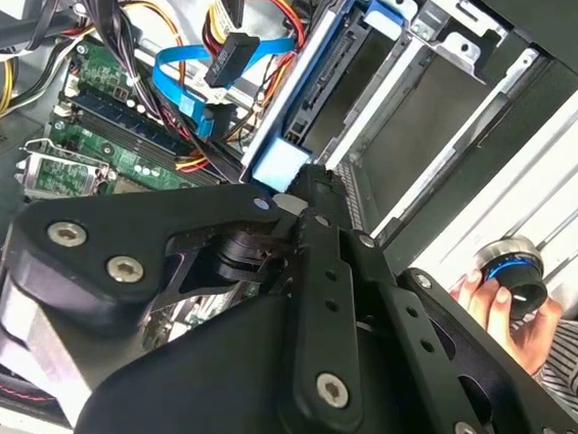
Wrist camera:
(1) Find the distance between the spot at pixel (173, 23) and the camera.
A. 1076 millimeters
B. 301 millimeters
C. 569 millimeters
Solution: B. 301 millimeters
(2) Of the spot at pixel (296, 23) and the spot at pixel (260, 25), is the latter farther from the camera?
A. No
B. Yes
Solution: B. Yes
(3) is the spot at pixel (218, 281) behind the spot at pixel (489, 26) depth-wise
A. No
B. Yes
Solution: A. No
